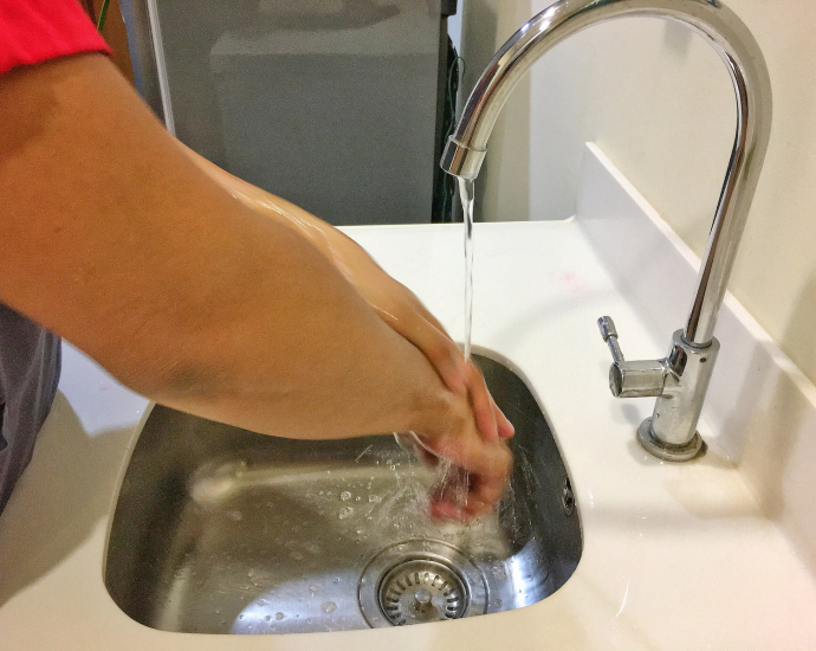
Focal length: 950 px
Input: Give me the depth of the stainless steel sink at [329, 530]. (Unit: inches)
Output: About 32.9 inches
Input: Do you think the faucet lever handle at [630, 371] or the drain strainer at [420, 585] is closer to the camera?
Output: The faucet lever handle
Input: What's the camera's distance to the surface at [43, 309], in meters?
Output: About 0.463 meters
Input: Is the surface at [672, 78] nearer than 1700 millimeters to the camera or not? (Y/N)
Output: Y
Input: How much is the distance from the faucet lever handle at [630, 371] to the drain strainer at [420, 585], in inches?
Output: About 11.0 inches
